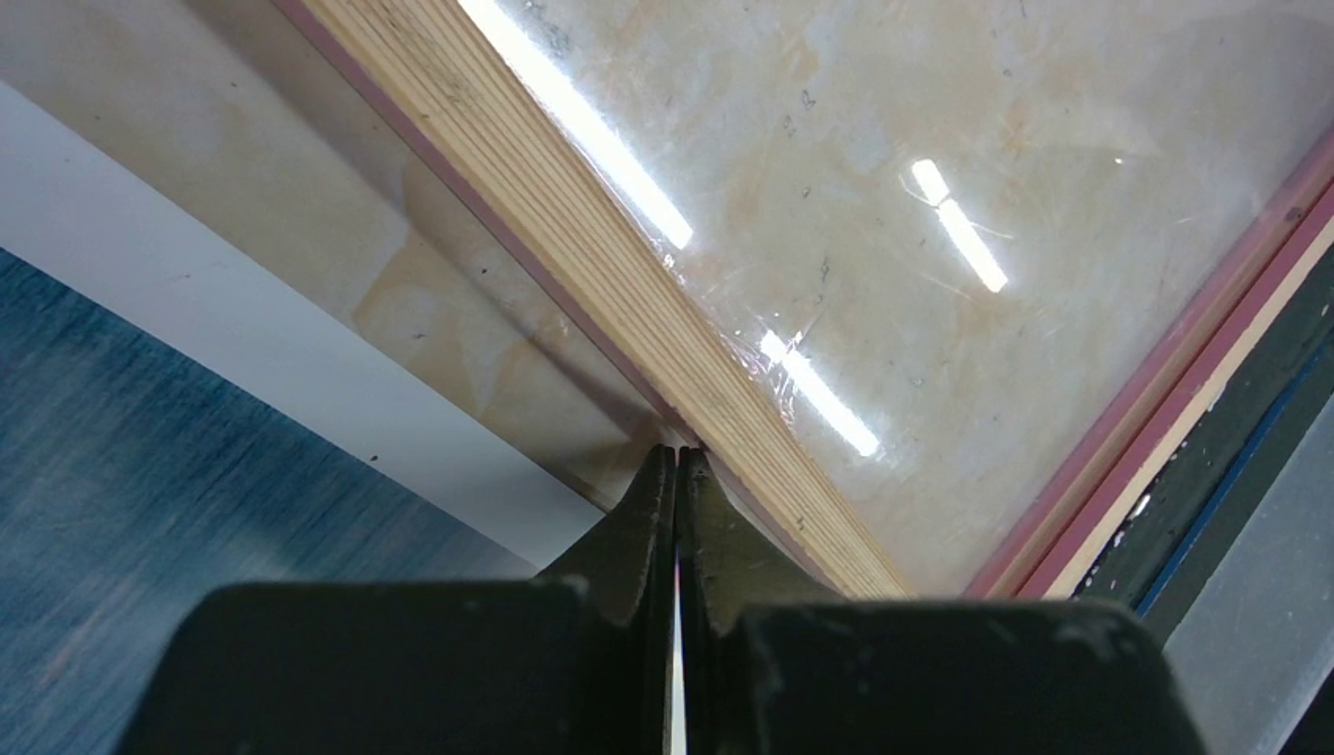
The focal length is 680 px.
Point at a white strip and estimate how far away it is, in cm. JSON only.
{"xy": [95, 228], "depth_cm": 8.8}
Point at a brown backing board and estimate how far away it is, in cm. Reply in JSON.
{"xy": [409, 51], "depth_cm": 9.8}
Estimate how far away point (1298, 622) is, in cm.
50.7
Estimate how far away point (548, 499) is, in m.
0.140
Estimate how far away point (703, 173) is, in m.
0.137
